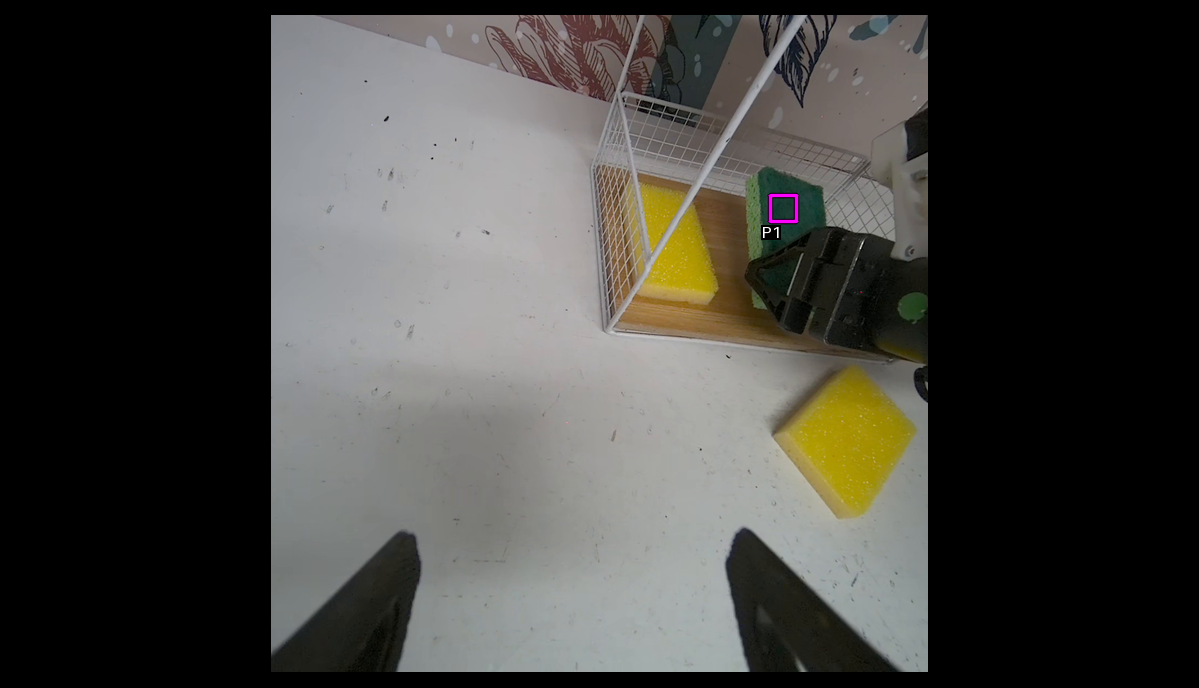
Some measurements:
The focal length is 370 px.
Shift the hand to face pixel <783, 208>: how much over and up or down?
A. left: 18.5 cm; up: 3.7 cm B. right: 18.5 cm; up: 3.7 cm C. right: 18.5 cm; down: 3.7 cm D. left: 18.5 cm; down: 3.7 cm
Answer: B
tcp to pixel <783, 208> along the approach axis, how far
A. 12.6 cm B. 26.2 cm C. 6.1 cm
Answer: B
